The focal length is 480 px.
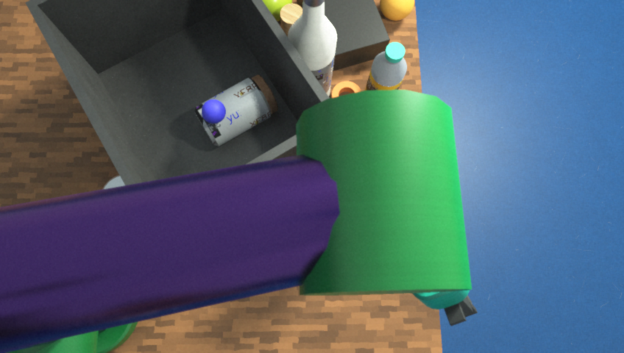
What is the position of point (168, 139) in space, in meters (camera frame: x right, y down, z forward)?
(-0.264, -0.069, 0.881)

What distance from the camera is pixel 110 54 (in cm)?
88.3

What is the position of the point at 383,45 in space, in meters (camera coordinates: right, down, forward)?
(0.133, -0.245, 0.893)

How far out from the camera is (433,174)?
11.19 inches

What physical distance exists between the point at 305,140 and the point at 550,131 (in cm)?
148.4

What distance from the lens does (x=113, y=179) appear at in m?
0.83

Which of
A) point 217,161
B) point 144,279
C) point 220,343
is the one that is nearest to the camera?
point 144,279

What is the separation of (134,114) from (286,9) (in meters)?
0.34

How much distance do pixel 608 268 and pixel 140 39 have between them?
4.744 ft

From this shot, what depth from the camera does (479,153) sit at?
1.54m

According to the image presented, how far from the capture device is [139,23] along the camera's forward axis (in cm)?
85.6

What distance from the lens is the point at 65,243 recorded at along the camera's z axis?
25.7 centimetres

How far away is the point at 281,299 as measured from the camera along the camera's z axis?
0.81 metres

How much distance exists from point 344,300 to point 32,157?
0.62m

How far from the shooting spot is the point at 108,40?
0.85m

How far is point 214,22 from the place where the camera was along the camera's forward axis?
0.95m

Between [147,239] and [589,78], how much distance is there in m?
1.74

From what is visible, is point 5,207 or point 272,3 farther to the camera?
point 272,3

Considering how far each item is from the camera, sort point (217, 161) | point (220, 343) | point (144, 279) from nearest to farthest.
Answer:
1. point (144, 279)
2. point (220, 343)
3. point (217, 161)

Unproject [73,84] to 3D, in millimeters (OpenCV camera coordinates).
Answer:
(-335, -129, 671)

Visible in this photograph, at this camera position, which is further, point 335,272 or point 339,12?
point 339,12

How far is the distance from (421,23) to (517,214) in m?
0.72
